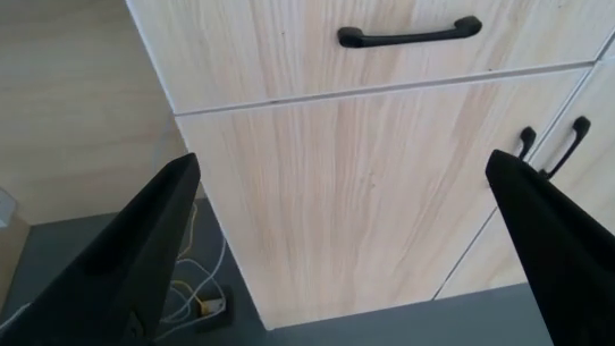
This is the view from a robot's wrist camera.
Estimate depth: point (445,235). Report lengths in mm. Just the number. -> 715
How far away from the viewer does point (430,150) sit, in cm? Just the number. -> 48.9
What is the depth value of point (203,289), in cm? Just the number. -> 109.3
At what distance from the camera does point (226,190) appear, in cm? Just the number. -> 48.5
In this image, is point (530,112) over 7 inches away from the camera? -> Yes.
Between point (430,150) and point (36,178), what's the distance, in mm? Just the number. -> 1102
